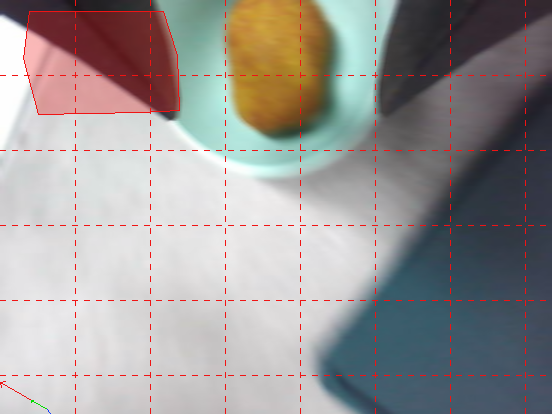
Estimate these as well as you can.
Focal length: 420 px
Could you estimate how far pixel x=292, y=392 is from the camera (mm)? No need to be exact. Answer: 309 millimetres
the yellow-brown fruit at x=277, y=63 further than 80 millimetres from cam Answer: yes
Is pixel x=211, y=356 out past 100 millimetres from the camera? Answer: yes
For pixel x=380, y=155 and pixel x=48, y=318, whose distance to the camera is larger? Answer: pixel x=48, y=318
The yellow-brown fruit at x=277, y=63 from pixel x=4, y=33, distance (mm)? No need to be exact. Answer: 193 millimetres
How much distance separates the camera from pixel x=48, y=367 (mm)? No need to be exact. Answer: 345 millimetres
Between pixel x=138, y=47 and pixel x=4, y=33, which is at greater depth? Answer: pixel x=4, y=33
